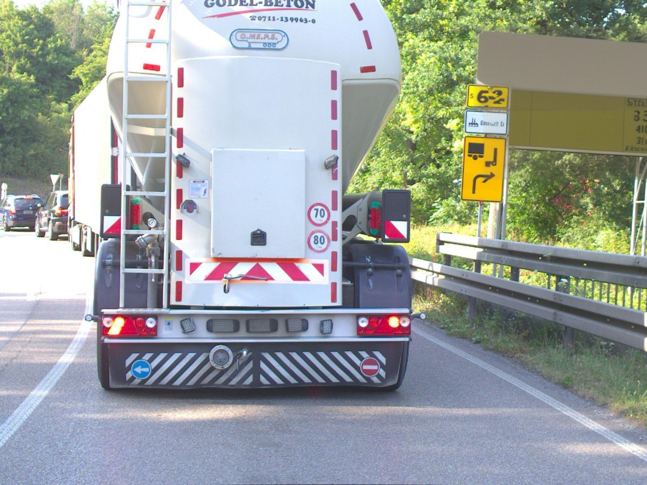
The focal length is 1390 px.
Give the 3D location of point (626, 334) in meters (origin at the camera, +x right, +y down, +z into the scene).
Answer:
(2.56, 0.77, 11.67)

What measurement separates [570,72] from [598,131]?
1002mm

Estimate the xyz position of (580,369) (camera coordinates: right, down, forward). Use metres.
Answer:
(2.33, 1.14, 12.52)

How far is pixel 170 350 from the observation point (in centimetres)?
1073

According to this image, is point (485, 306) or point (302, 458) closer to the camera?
point (302, 458)

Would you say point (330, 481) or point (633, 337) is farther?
point (633, 337)

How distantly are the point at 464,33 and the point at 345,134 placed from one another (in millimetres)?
19156

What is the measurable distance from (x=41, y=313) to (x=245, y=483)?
1155 cm

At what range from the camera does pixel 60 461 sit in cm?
826

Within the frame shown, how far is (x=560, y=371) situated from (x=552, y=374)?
0.13m

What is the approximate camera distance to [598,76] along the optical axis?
2144 centimetres

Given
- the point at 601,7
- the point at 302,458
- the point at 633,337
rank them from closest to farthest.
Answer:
1. the point at 302,458
2. the point at 633,337
3. the point at 601,7

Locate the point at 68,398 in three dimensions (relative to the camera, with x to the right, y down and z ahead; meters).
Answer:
(-2.01, 1.22, 10.88)

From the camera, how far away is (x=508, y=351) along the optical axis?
14.6 m

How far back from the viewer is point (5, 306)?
19.9 meters

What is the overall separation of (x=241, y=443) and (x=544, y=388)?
12.7 feet

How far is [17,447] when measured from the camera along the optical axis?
8669mm

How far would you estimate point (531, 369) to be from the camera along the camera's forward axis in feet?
43.3

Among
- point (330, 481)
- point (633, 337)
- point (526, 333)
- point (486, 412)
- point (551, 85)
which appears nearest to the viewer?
point (330, 481)

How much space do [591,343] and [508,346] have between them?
1.39 meters

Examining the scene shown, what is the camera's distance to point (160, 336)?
10.7 meters

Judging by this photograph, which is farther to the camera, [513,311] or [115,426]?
[513,311]

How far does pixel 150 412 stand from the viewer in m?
10.5
